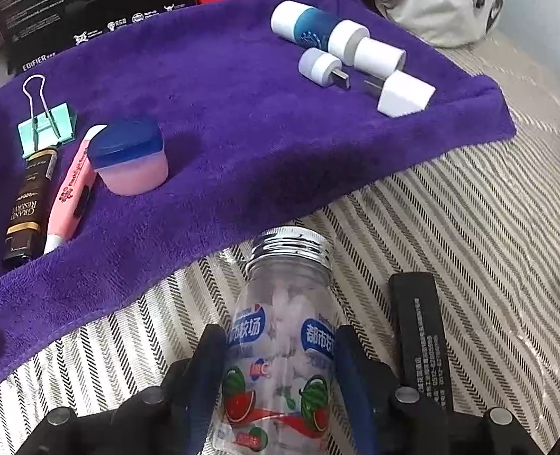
### Distance, the surface at (96, 365) to the surface at (515, 331), in inches?
That's roughly 7.7 inches.

### Does the surface at (36, 409) appear deeper in the image than the surface at (515, 331)? Return a boolean.
False

### Quick one: the surface at (19, 162) or the surface at (96, 365), which is farther out from the camera?
The surface at (19, 162) is further.

### Camera-wise, the surface at (413, 133) or the surface at (514, 61), which is closer?
The surface at (413, 133), by the look of it.

### What's the camera depth reading for the surface at (152, 421), in inches?
Roughly 2.5 inches from the viewpoint.

### Measure the straight-line distance from the surface at (514, 61) to the surface at (36, 409). Give it in inches.
Straight line: 22.1 inches.

